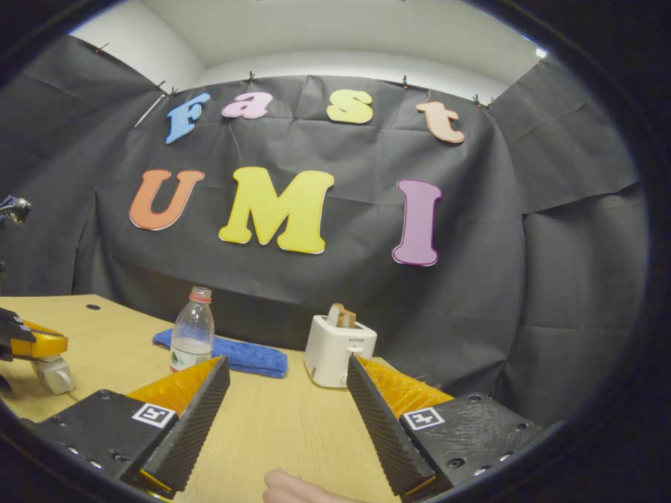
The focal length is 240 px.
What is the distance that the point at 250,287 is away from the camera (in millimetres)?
742

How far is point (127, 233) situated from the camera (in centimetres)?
74.0

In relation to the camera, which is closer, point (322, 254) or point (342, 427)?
point (342, 427)

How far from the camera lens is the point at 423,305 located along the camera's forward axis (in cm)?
73.2

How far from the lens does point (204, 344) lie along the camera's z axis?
27.9cm

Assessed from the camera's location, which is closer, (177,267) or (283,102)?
(177,267)

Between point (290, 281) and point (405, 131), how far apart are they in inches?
31.95

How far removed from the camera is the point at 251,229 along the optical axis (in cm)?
78.3

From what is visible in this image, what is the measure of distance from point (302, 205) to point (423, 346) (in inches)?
27.01

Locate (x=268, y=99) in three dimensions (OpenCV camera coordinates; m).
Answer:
(-0.283, -0.851, 0.907)

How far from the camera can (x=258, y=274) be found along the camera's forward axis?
751mm

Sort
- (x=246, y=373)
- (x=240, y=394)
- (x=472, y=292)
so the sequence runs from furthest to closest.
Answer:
(x=472, y=292) > (x=246, y=373) > (x=240, y=394)

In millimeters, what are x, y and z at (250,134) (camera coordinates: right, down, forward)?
(-343, -582, 860)

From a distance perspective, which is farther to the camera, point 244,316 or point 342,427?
point 244,316

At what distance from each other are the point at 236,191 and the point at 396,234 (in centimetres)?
60.0

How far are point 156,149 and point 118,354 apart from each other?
3.674 feet

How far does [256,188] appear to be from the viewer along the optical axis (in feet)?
2.647

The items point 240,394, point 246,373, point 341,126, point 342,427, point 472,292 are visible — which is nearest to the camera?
point 342,427

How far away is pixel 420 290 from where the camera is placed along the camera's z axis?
28.94 inches

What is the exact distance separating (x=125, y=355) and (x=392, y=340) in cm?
79.0

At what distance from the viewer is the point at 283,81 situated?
0.933m

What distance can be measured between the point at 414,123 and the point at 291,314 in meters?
0.989

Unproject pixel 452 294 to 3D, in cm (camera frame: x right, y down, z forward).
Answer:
(39.7, 15.6, 71.2)
